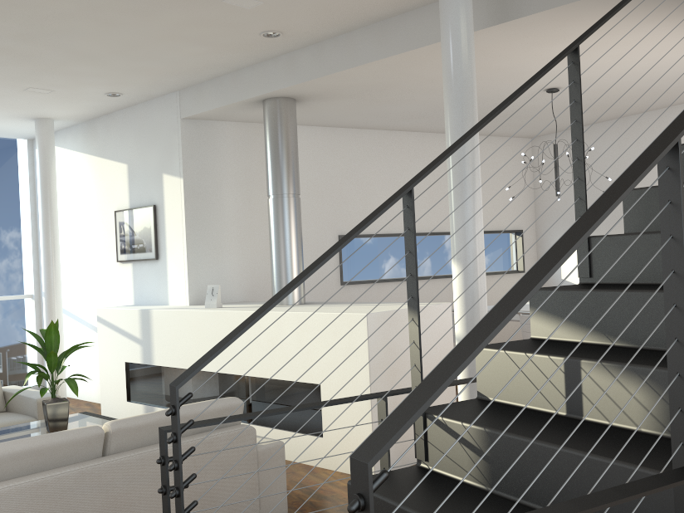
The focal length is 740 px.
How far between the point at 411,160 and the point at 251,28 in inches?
103

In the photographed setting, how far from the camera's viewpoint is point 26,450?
97.2 inches

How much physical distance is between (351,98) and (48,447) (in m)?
3.14

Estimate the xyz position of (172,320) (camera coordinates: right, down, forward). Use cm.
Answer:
(-114, 43, 492)

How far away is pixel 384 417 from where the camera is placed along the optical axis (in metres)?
2.24

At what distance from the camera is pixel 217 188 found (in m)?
5.45

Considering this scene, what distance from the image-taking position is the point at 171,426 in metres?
1.83

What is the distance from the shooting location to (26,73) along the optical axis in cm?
467

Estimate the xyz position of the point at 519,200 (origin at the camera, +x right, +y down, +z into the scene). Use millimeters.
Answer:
(1680, -531, 6988)

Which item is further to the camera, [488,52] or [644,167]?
[488,52]

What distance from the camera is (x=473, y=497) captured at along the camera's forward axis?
6.19 feet

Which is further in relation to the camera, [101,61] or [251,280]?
[251,280]

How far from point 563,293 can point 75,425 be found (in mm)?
2872

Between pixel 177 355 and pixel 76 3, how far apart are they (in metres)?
2.33

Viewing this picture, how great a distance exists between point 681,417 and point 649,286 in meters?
0.86

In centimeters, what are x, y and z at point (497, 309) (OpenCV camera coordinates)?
(26, 9, 122)

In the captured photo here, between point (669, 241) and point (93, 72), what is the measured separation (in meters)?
4.14

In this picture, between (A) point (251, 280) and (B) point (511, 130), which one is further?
(B) point (511, 130)

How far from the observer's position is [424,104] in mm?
5236

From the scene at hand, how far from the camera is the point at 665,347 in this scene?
2.02m

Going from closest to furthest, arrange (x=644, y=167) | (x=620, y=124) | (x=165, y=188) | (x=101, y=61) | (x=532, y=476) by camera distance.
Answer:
(x=644, y=167) < (x=532, y=476) < (x=101, y=61) < (x=165, y=188) < (x=620, y=124)

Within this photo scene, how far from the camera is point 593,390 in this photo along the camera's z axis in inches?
76.3

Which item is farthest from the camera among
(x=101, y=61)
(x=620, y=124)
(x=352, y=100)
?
(x=620, y=124)
